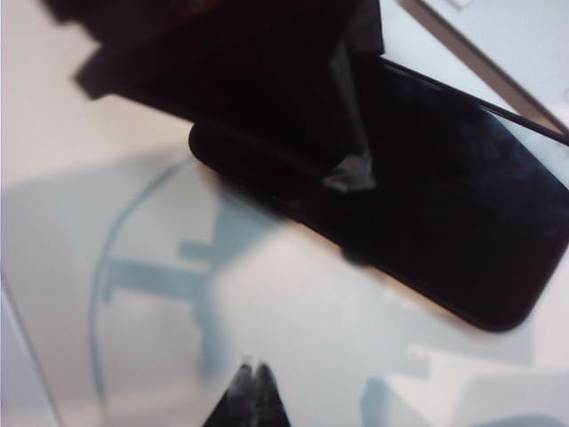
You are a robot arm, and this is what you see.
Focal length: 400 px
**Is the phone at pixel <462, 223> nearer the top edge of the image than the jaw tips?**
yes

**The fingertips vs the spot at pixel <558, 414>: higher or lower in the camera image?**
higher

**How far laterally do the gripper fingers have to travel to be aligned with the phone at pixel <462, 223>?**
77mm right

